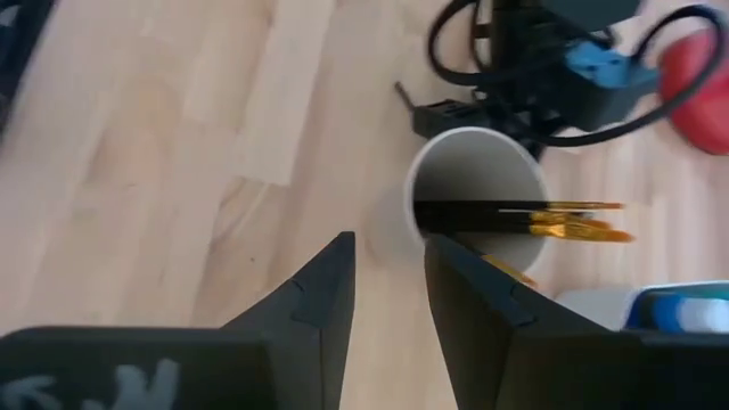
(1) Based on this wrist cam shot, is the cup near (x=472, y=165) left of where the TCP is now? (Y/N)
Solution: N
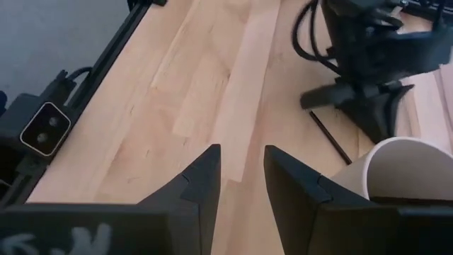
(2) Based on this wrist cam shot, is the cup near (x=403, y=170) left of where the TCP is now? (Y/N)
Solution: N
